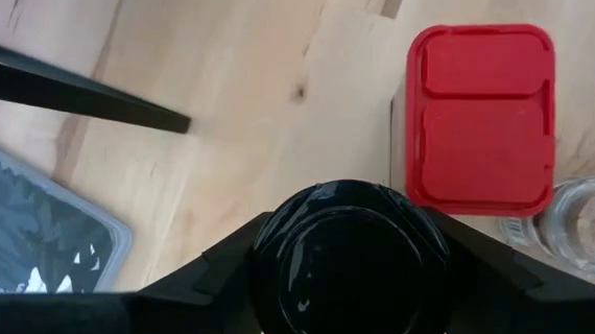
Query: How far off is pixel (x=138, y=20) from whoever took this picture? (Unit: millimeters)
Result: about 229 mm
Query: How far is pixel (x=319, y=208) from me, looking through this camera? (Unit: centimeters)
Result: about 7.8 cm
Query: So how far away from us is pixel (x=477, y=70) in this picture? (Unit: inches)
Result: about 4.3 in
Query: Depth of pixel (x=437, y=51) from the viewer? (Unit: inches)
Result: about 4.4 in
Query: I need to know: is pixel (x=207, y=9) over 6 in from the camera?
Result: yes
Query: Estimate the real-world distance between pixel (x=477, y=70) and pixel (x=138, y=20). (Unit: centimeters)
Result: about 21.4 cm
